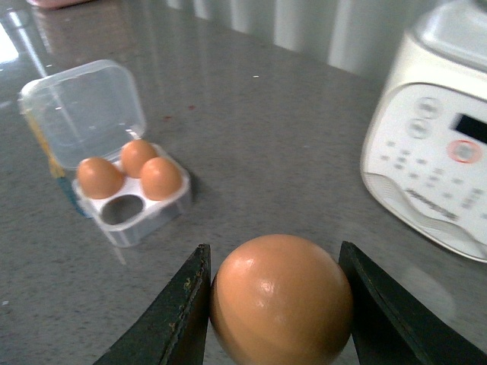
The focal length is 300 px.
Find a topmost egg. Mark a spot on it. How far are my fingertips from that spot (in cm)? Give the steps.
Where the fingertips would meet: at (267, 254), depth ≈ 10.0 cm
Topmost egg: at (138, 151), depth ≈ 31.6 cm
Ahead = object depth − fingertip depth = 31.6 − 10.0 = 21.6 cm
Right of the fingertips ≈ -11.9 cm
Down from the fingertips ≈ -5.9 cm
Straight-line distance = √(ahead² + right² + down²) = √(21.6² + (-11.9)² + (-5.9)²) = 25.4 cm
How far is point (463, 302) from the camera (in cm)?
24.8
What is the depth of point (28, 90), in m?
0.271
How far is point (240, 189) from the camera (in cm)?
35.3
